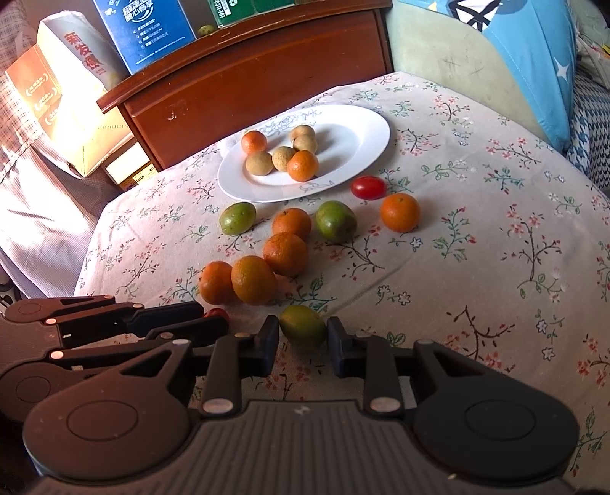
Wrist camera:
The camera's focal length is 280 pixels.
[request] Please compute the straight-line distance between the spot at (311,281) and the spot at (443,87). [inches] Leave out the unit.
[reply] 13.7
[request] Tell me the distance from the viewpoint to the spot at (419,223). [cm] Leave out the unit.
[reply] 20.5
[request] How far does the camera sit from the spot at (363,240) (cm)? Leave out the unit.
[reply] 21.2
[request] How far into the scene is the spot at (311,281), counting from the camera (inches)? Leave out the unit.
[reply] 8.0
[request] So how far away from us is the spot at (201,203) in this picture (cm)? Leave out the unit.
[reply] 31.5
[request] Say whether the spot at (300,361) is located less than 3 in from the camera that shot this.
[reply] no
